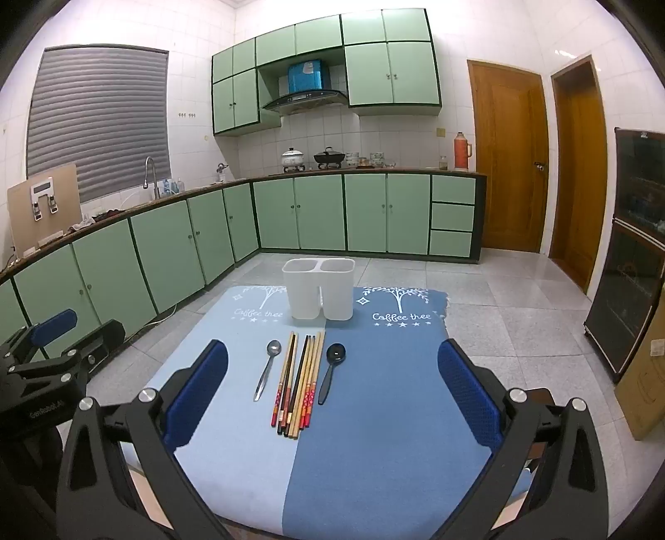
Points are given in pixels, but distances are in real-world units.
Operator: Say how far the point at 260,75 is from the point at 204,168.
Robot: It's about 1.16 meters.
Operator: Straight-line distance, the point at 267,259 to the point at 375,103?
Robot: Close to 1.76 meters.
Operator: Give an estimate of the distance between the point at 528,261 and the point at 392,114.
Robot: The distance is about 1.98 meters.
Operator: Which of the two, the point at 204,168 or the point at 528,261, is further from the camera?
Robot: The farther one is the point at 204,168.
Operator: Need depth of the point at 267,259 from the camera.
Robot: I'd estimate 2.42 meters.
